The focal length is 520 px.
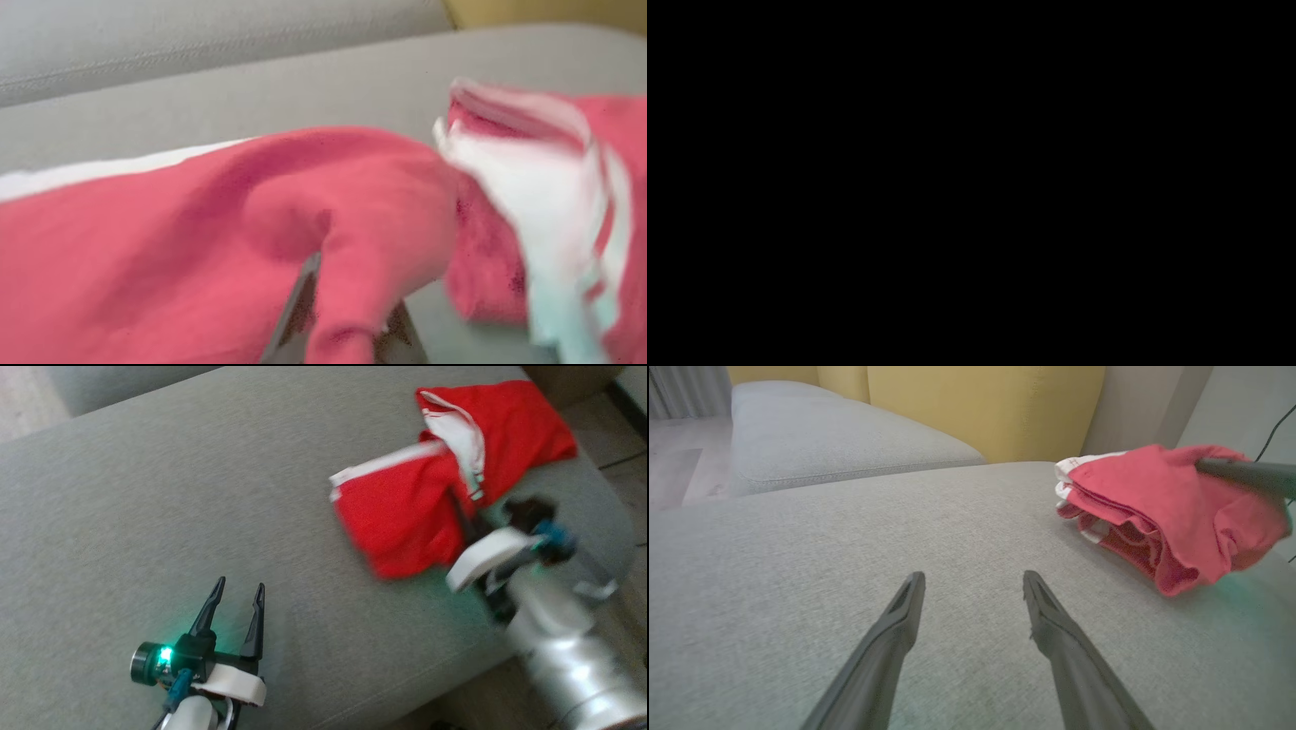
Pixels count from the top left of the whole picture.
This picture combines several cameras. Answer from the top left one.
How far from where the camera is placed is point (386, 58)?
14.68 inches

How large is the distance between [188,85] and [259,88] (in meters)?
0.05

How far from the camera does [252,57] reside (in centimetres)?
53.7

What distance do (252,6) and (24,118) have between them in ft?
0.94

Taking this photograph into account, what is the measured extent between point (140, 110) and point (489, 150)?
21.5cm

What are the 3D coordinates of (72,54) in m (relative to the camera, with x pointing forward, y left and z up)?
(0.539, 0.252, 0.127)

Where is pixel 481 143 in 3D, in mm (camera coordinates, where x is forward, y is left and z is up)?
(215, -65, 15)

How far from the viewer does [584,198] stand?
0.17 m

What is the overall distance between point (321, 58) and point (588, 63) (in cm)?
18.5

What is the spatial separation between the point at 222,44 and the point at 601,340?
0.47m

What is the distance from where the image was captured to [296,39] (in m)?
0.54

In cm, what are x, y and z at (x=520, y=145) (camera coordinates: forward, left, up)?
(20.9, -7.9, 1.4)

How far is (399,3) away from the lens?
56.4cm

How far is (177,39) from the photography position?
21.15 inches

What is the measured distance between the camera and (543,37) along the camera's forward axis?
1.294 feet

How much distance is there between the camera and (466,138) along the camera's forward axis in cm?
22.2

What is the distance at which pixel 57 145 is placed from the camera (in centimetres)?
30.3

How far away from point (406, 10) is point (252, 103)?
0.993 ft
